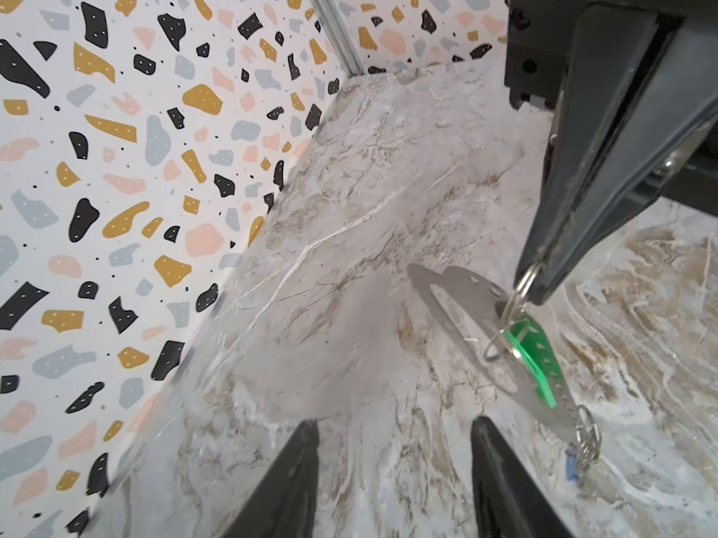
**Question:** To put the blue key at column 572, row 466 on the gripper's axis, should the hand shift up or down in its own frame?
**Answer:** In the tool frame, the vertical direction toward the blue key at column 572, row 466 is down.

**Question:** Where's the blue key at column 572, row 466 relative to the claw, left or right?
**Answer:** To bring the tool in line with the blue key at column 572, row 466, nudge it right.

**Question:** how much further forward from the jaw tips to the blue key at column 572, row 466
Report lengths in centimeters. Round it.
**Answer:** Measured along the approach axis, the fingertips are short of the blue key at column 572, row 466 by 12 centimeters.

